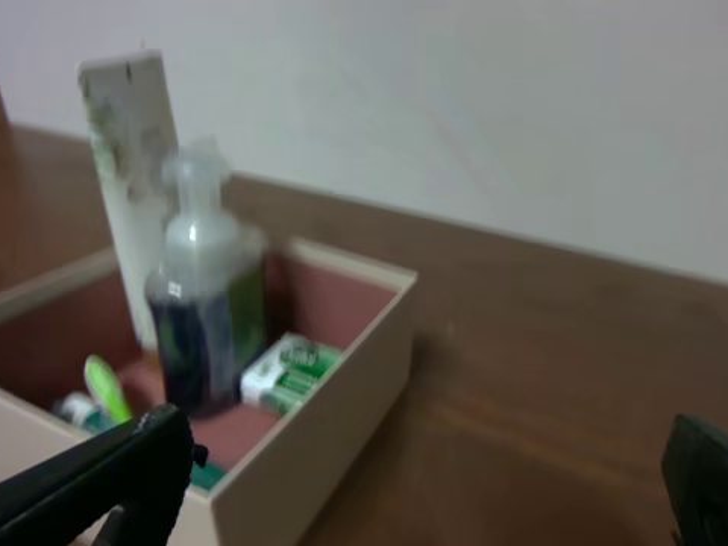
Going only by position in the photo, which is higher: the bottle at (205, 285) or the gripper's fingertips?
the bottle at (205, 285)
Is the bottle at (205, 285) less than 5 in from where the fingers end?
no
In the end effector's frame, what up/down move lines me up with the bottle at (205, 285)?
2.1 in down
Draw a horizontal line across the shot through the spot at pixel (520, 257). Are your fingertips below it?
yes
